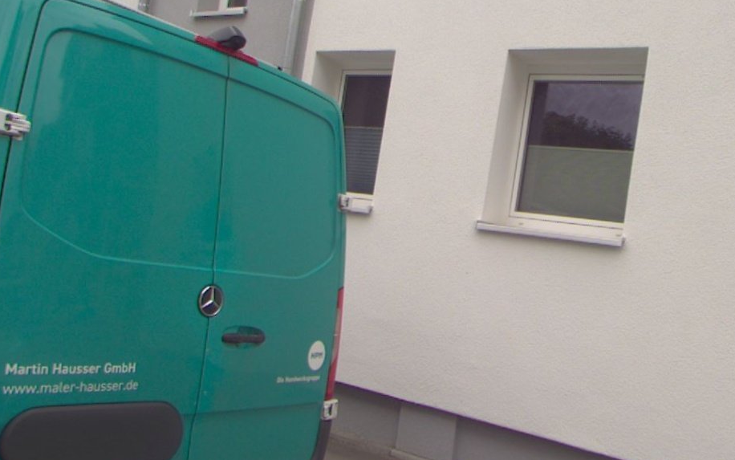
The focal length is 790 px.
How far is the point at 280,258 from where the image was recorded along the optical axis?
12.0ft

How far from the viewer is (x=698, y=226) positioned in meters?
4.77

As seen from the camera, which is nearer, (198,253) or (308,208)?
(198,253)

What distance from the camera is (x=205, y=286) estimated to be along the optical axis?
3.32 m

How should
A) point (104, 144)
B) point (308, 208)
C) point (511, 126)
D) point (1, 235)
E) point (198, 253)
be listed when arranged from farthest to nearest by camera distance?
1. point (511, 126)
2. point (308, 208)
3. point (198, 253)
4. point (104, 144)
5. point (1, 235)

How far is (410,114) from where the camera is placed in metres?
6.30

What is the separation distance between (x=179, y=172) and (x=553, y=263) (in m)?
2.96

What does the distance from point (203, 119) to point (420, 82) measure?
3202 millimetres

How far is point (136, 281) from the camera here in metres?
3.10

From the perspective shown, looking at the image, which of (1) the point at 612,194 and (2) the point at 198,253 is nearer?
(2) the point at 198,253

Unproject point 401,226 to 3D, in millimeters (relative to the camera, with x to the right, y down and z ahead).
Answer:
(280, -24, 6213)

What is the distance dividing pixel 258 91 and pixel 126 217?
842 mm

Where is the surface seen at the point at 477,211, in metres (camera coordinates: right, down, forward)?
(0.82, -0.13, 5.80)

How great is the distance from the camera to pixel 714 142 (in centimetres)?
478

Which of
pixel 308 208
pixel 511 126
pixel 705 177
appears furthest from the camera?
pixel 511 126

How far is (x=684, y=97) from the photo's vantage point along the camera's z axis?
16.1ft

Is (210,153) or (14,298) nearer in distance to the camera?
(14,298)

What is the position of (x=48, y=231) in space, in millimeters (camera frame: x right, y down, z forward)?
(-1075, 9, 2885)

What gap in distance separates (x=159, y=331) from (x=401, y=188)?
336 centimetres

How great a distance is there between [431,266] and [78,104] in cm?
343

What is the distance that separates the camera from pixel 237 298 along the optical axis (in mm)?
3456

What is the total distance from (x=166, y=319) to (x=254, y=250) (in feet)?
1.68

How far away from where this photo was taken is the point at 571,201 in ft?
18.7
